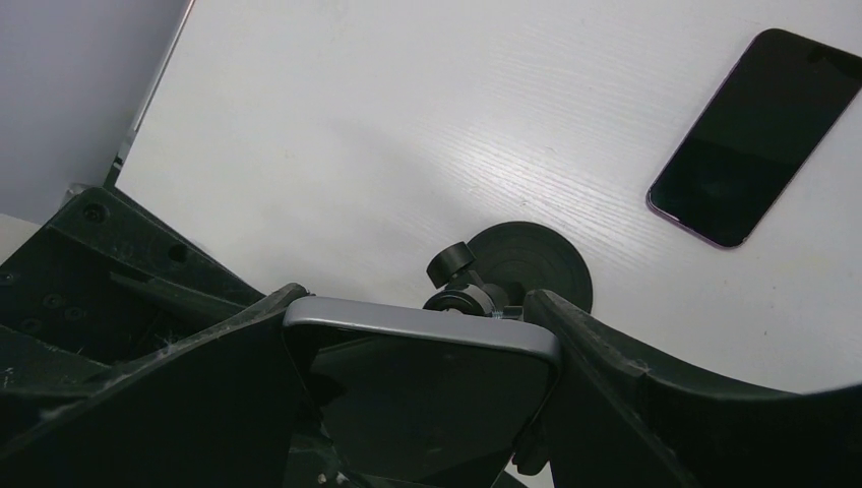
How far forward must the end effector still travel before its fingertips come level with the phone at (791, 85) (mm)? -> 188 millimeters
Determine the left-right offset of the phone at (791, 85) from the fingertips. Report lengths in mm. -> right by 248 millimeters
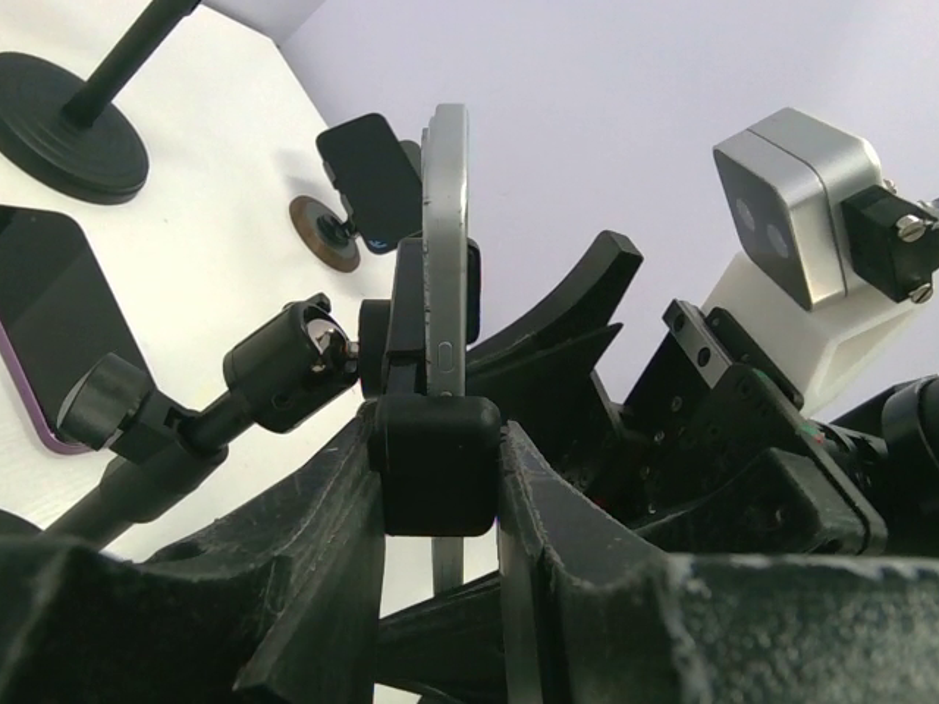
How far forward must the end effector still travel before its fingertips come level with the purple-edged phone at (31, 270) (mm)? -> 166 millimeters
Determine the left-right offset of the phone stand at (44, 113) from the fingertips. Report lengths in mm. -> left by 265 millimeters
